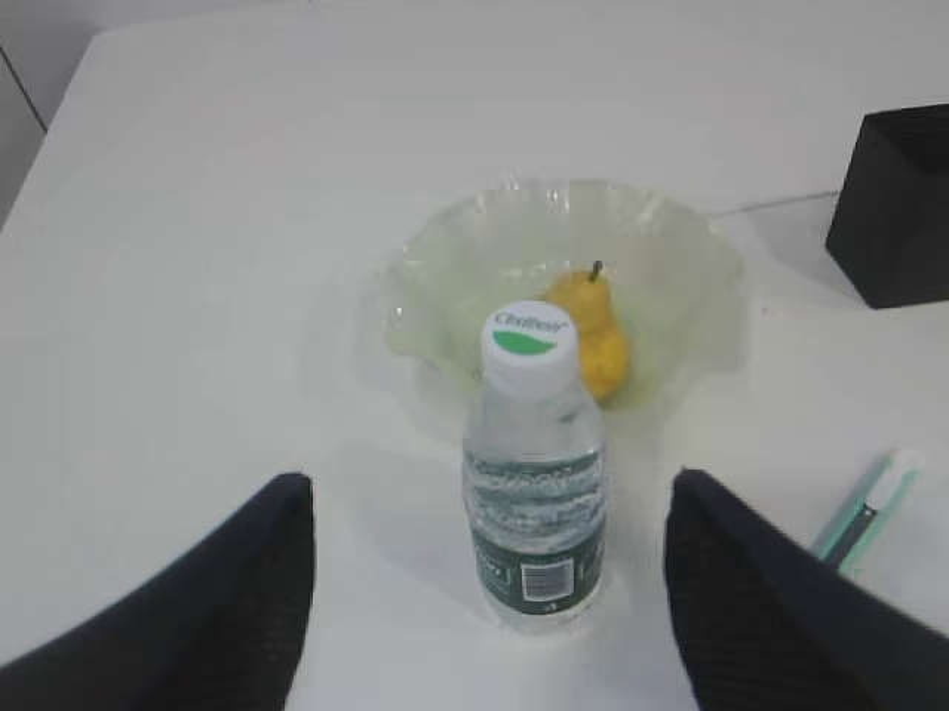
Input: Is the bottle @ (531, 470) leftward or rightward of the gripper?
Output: Aligning the TCP with the bottle @ (531, 470) requires a shift to the right.
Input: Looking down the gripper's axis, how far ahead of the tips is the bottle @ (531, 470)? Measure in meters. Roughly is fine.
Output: The fingertips would draw even with the bottle @ (531, 470) after a forward move of 0.12 m.
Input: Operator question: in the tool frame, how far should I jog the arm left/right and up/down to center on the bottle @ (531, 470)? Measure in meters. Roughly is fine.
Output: In the gripper's own frame, pointing the fingers straight at the bottle @ (531, 470) calls for a shift of 0.02 m to the right and 0.07 m down.
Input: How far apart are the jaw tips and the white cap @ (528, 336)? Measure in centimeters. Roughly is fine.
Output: The distance separating the white cap @ (528, 336) from the fingertips is 12 cm.
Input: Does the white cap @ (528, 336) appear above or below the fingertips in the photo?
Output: In the photo, the white cap @ (528, 336) is above the fingertips.
